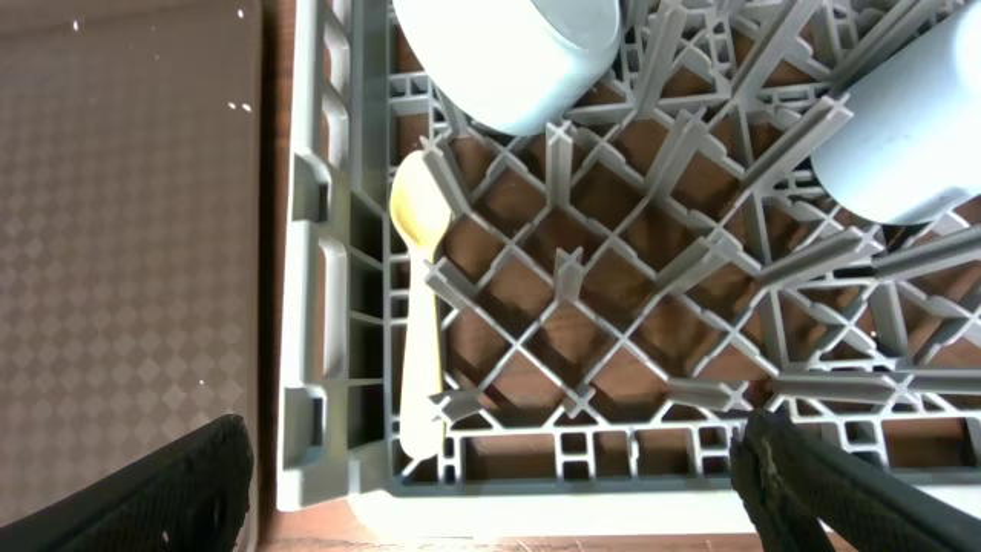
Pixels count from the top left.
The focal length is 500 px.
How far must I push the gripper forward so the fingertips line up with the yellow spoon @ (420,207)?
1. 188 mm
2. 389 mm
1. 188 mm
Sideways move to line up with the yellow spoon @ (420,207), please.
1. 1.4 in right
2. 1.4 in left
2. 1.4 in left
